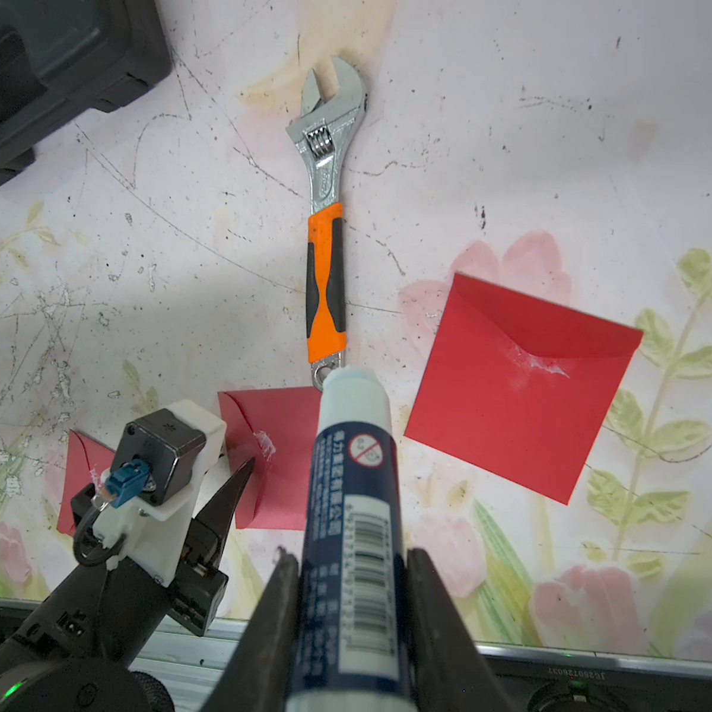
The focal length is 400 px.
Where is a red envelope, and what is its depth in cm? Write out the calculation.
Location: (527, 364)
Opposite edges: (494, 472), (549, 302)
Apparent span = √((549 − 494)² + (472 − 302)²) = 179 px
Physical span ≈ 10.8 cm
Depth = focal length × physical span / apparent span = 400 × 10.8 / 179 = 24.1 cm
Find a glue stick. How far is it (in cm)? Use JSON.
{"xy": [349, 663], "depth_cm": 6.4}
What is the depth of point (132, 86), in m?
0.285
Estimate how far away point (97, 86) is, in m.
0.274
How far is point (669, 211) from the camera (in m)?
0.216
